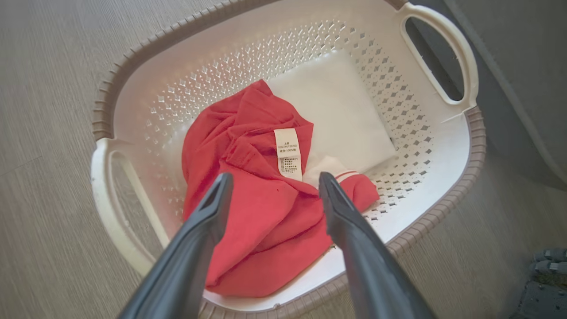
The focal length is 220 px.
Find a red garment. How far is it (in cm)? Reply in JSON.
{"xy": [276, 239], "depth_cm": 18.7}
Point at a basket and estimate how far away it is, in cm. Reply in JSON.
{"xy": [242, 41], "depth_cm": 21.0}
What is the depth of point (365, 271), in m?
0.066
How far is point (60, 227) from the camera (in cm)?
27.3
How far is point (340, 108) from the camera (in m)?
0.292
